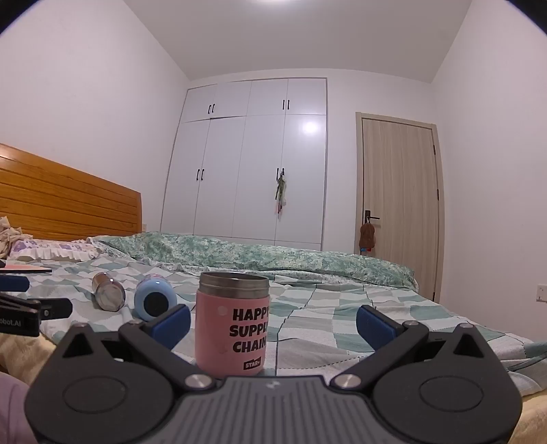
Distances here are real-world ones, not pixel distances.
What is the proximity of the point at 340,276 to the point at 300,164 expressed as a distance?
5.262 ft

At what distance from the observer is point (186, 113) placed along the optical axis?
267.0cm

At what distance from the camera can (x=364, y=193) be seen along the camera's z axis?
2268mm

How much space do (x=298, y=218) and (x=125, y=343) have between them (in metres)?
2.327

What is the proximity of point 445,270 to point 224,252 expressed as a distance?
2.089 m

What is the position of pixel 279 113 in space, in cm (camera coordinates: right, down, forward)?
(5.6, -142.1, 245.6)

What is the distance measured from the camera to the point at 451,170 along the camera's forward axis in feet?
6.538

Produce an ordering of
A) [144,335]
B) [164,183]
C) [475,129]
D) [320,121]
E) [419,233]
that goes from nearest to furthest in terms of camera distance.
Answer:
1. [144,335]
2. [475,129]
3. [419,233]
4. [320,121]
5. [164,183]

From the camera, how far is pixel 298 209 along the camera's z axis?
2.370 m

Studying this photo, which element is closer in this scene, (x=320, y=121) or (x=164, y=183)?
(x=320, y=121)

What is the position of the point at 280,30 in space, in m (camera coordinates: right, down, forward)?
(0.060, -2.203, 1.892)

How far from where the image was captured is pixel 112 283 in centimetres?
42.1

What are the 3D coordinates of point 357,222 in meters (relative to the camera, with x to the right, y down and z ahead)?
(0.768, -0.222, 2.268)

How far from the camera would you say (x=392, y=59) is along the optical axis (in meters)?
2.013

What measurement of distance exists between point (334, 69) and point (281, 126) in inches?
40.62

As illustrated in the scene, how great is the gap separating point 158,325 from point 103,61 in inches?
96.43

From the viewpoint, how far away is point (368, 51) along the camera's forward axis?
1.994m

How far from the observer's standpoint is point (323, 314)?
59.0 cm

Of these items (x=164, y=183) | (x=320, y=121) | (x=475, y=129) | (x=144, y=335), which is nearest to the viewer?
(x=144, y=335)

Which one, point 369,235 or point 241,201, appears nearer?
point 369,235

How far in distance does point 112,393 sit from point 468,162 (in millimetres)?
2475

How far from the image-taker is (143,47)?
1.714 meters

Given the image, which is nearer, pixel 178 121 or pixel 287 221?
pixel 287 221
